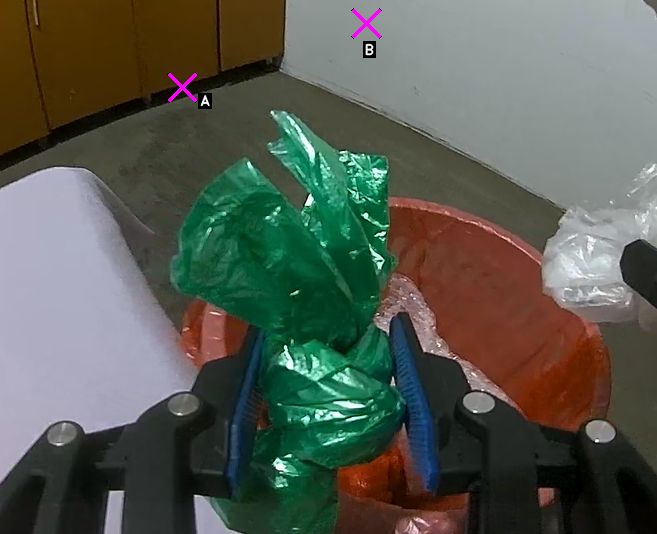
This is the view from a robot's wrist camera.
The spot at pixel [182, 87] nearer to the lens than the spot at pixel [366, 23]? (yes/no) no
